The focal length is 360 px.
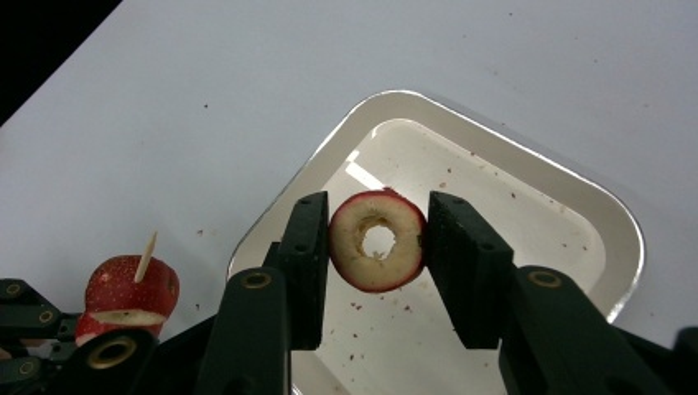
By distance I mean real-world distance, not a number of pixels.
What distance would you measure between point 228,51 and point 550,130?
241 mm

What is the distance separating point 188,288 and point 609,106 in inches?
9.93

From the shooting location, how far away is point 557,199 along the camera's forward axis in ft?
0.537

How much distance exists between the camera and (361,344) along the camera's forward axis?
0.561 feet

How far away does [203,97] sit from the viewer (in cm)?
27.7

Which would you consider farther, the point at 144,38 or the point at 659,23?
the point at 144,38

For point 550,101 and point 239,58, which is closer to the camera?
point 550,101

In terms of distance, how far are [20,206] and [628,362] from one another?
41.5 cm

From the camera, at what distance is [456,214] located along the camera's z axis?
0.082m

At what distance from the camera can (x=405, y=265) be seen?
8.2 cm

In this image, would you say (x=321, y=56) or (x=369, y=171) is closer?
(x=369, y=171)

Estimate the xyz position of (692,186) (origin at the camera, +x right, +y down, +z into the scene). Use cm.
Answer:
(14.6, -0.4, 15.1)

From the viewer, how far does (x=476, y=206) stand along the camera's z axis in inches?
6.90

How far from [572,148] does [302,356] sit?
0.549 ft

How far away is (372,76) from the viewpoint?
228 millimetres

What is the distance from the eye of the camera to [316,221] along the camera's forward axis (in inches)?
3.26

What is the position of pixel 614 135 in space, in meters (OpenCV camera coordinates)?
(0.126, -0.029, 0.168)

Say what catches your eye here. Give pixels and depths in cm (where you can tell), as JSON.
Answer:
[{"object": "tray", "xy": [527, 176], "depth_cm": 16.8}, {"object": "cored ring", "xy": [377, 241]}]
